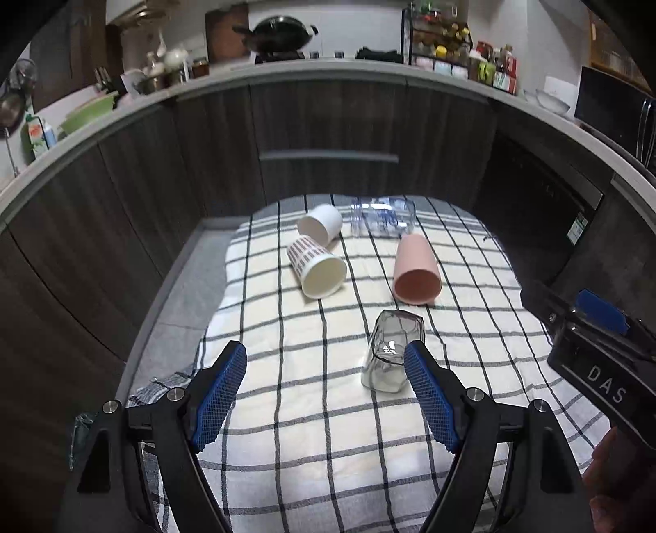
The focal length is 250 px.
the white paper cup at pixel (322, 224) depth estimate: 0.418 meters.
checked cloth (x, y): (328, 410)
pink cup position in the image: (416, 273)
